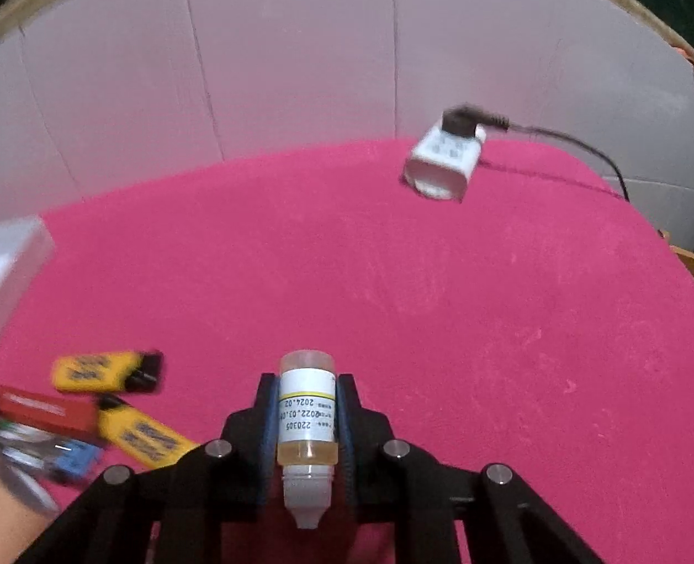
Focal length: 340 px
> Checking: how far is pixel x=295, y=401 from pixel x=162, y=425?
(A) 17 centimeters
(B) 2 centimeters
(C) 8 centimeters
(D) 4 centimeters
(C) 8 centimeters
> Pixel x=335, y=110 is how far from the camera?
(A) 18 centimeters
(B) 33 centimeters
(B) 33 centimeters
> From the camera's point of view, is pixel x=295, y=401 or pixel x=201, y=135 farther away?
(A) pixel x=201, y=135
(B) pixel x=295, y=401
(A) pixel x=201, y=135
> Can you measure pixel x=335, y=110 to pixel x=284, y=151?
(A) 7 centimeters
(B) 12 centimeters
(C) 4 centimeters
(A) 7 centimeters
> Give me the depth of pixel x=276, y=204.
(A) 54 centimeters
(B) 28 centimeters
(B) 28 centimeters
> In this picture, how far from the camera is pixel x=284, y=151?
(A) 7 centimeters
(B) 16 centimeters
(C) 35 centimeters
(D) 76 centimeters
(C) 35 centimeters
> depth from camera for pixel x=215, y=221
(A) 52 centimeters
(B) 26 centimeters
(B) 26 centimeters
